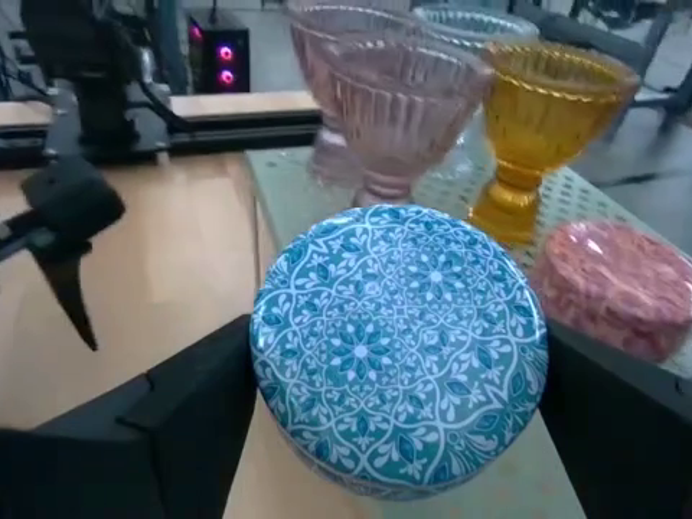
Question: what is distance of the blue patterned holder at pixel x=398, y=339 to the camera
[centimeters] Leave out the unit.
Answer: 9.0

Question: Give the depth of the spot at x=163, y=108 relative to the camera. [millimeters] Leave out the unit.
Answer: 545

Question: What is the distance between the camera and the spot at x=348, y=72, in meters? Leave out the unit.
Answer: 0.188

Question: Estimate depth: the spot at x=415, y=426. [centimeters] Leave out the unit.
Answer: 8.3

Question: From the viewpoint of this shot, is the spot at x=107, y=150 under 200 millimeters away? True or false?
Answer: False.

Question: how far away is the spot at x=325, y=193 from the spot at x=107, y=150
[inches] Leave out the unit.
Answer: 14.1

